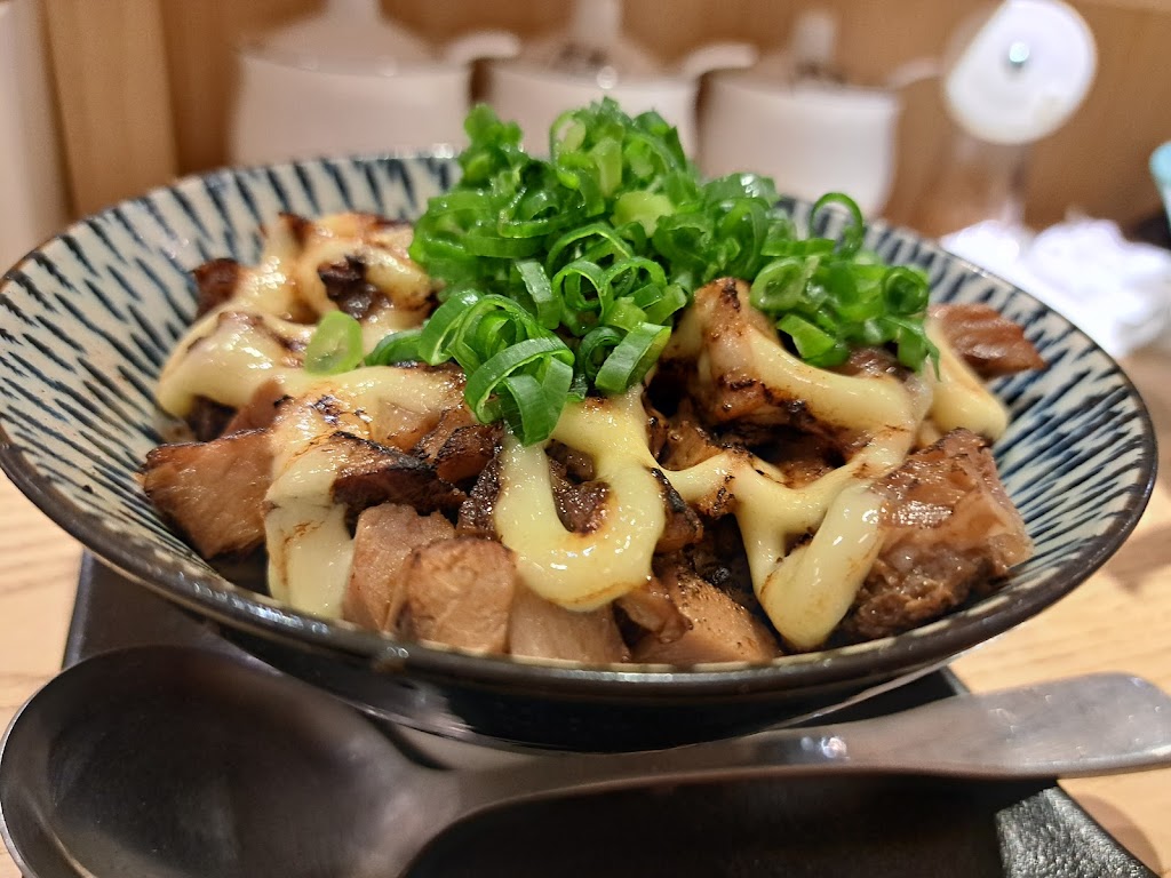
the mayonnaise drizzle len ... 10.7 cm
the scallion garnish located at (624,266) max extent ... 8.7 cm
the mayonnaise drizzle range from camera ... 18.0 cm
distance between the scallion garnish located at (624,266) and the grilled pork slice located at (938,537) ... 5.5 cm
